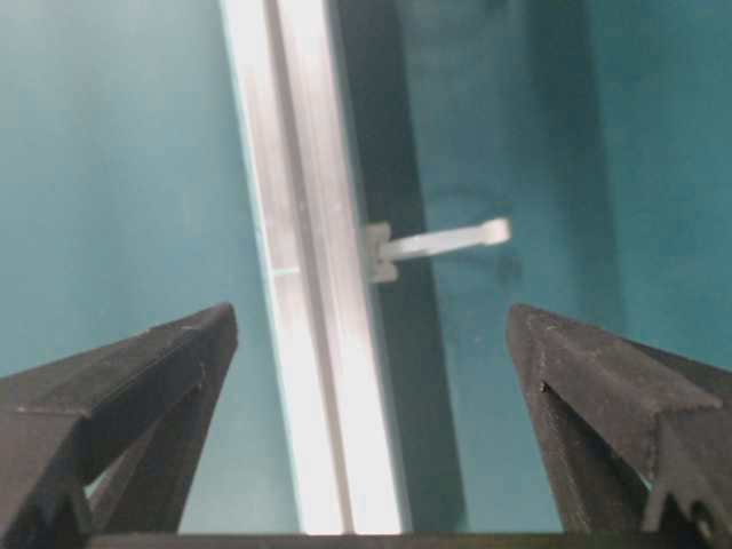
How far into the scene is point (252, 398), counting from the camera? around 11.0 inches
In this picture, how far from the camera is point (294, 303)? around 9.1 inches
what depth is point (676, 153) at around 10.6 inches
